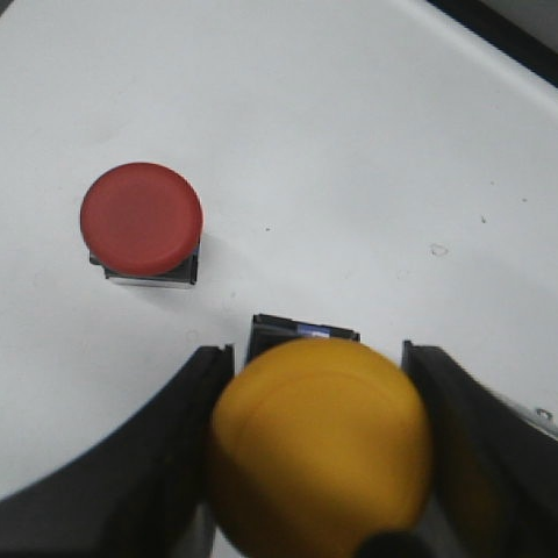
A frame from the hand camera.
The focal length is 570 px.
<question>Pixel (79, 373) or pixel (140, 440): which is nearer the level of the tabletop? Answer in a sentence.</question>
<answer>It's pixel (79, 373).</answer>
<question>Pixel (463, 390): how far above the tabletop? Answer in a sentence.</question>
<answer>It's 16.6 centimeters up.</answer>
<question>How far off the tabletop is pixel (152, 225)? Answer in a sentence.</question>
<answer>It's 7.4 centimeters up.</answer>
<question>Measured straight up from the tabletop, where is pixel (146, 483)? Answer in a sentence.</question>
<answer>It's 18.4 centimeters up.</answer>
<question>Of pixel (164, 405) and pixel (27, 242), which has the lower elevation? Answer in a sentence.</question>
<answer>It's pixel (27, 242).</answer>
